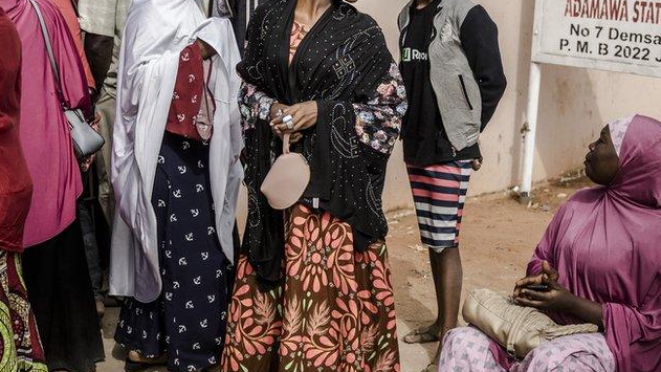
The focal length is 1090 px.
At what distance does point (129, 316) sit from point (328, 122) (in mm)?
1678

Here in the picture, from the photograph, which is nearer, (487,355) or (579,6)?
(487,355)

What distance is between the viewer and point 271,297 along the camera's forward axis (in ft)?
13.5

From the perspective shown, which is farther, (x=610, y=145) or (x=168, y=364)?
(x=168, y=364)

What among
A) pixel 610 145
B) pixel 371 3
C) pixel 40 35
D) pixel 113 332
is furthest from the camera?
pixel 371 3

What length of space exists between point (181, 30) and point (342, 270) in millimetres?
1454

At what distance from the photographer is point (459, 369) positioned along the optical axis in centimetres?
372

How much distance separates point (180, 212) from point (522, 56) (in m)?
4.34

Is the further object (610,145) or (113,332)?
(113,332)

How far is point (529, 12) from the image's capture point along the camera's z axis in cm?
838

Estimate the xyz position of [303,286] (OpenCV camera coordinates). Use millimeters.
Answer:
(-98, 363, 3958)

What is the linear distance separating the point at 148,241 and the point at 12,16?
1103mm

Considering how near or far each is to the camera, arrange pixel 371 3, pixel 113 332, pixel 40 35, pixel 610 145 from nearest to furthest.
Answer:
pixel 610 145 → pixel 40 35 → pixel 113 332 → pixel 371 3

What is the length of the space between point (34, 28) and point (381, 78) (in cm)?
148

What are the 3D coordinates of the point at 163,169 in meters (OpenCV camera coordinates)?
(-0.73, -0.07, 4.76)

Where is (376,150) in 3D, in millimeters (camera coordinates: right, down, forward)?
(169, -131, 4008)

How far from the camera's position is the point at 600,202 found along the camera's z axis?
375 cm

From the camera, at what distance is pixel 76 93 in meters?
4.65

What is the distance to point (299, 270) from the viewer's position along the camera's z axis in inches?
156

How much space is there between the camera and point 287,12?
405cm

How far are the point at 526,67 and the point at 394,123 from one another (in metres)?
4.65

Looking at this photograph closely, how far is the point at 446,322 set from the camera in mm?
5091

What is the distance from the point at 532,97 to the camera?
812 cm
